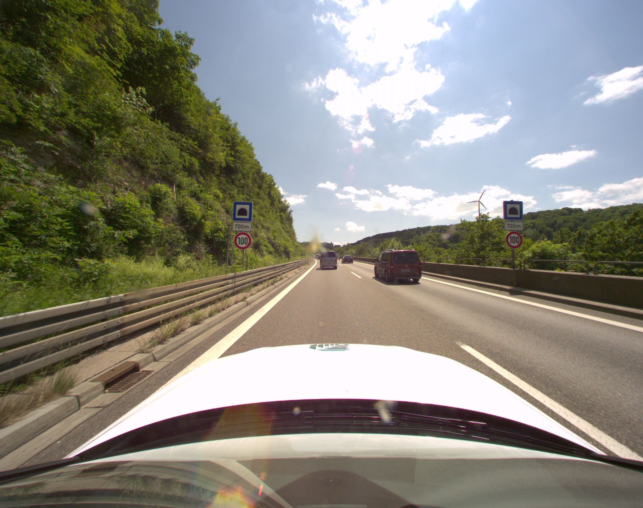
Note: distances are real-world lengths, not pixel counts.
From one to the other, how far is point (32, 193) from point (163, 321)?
16.4ft

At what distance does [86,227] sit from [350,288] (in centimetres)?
914

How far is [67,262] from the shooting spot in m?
6.11

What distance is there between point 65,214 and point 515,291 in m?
14.0

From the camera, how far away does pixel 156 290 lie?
4.45 metres

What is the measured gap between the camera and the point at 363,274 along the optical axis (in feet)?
61.8

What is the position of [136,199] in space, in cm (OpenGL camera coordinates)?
(-737, 204, -936)

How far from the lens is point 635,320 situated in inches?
207

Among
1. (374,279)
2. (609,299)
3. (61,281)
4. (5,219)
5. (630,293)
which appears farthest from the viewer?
(374,279)

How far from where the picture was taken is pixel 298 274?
18.9m

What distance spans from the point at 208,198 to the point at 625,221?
23.7 meters

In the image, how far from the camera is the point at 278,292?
33.0ft

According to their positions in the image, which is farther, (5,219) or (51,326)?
(5,219)

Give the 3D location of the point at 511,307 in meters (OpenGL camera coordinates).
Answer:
(5.14, -1.52, -6.67)

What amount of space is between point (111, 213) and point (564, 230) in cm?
2854

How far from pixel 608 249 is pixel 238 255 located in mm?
19630

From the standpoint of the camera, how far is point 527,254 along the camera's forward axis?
13156 millimetres

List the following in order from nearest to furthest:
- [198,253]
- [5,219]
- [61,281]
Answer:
[5,219] < [61,281] < [198,253]

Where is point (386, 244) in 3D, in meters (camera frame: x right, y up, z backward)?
(13.84, 1.77, -55.51)

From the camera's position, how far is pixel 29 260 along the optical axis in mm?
4761

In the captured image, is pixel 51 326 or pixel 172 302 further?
pixel 172 302

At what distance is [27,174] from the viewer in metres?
6.09

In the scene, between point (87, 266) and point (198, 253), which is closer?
point (87, 266)
